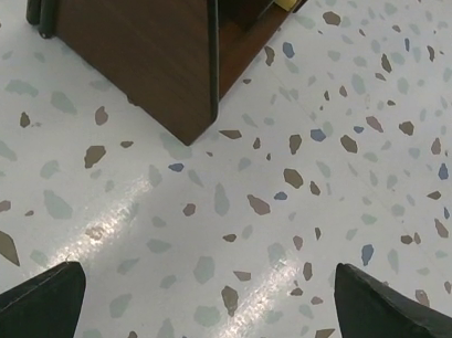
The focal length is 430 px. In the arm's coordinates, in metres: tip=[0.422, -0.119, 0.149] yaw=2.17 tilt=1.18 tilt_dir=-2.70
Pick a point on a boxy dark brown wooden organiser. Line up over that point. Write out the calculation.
Boxy dark brown wooden organiser: pixel (171, 21)
Spot straight below the gripper: (136, 302)
Offset right in the image ≈ -0.008 m, after correcting for the viewing angle (in raw pixels, the point is right of the landing spot)
Offset up in the image ≈ 0.135 m
Image right, in the arm's axes = (cos(yaw), sin(yaw)) = (cos(2.17), sin(2.17)) = (-0.564, 0.826)
Image up, in the arm's axes = (-sin(yaw), cos(yaw)) = (-0.826, -0.564)
Move = offset right * image right + offset up * image up = -0.008 * (-0.564, 0.826) + 0.135 * (-0.826, -0.564) = (-0.107, -0.083) m
New position = tip + move = (0.422, -0.119) + (-0.107, -0.083) = (0.315, -0.202) m
Distance to move = sqrt((-0.107)^2 + (-0.083)^2) = 0.135 m
Already lined up (within 0.02 m)? 0.135 >= 0.02, so no
